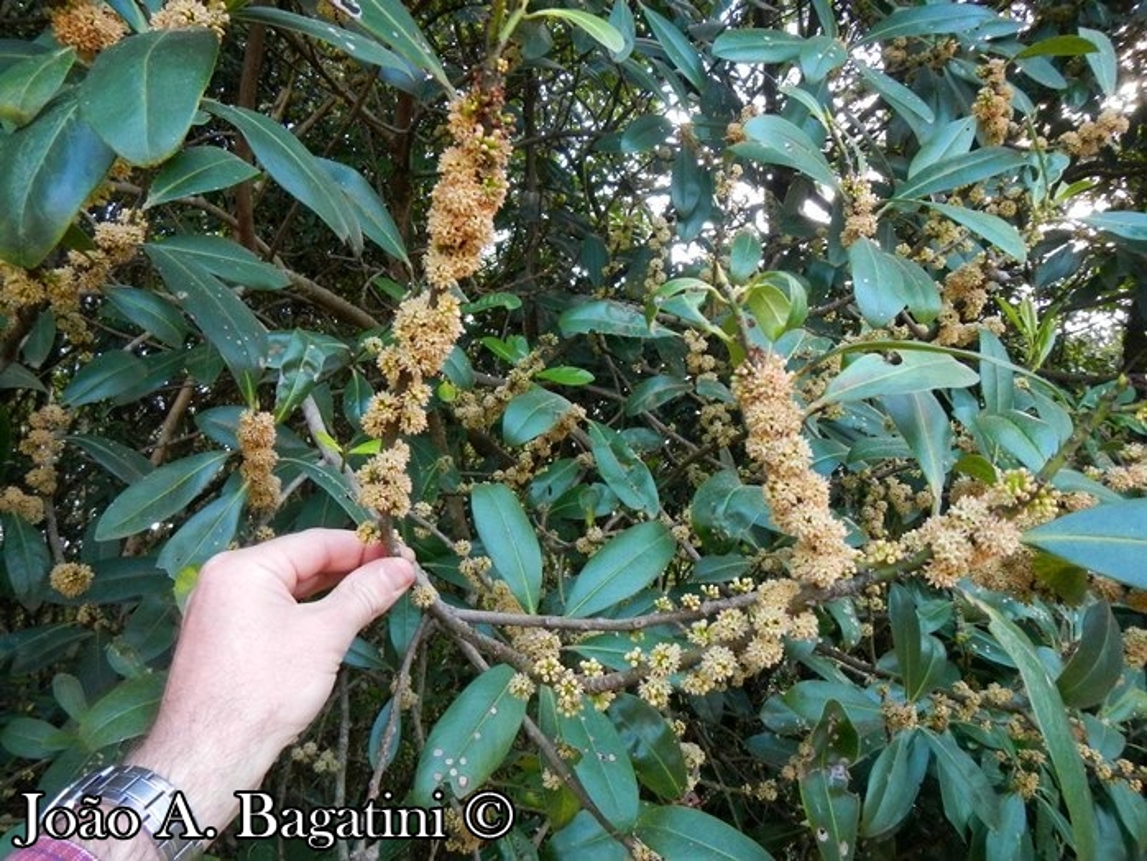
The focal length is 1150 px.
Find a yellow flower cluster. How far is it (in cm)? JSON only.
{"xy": [791, 472], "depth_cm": 53.7}
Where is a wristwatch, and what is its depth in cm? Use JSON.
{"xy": [138, 801], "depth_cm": 53.0}
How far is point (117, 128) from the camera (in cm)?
48.9
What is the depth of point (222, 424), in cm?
73.9
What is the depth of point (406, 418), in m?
0.502
